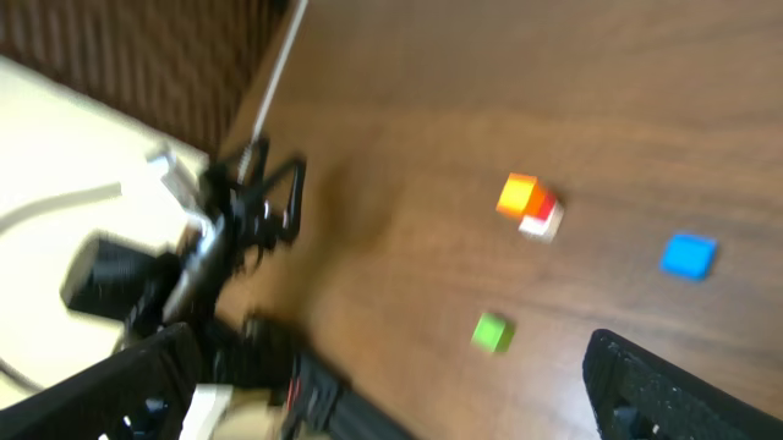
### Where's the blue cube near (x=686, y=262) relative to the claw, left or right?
Right.

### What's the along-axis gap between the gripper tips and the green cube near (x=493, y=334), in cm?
Approx. 20.9 cm.

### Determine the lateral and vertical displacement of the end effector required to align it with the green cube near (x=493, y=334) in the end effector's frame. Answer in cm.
Right 9.3 cm, then down 19.4 cm.

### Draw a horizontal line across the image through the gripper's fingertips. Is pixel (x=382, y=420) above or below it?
Below.

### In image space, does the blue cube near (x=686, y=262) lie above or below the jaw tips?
Above.

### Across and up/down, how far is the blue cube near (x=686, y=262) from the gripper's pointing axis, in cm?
Right 21.4 cm, then down 8.9 cm.

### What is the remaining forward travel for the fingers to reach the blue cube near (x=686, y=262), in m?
Approx. 0.174 m.

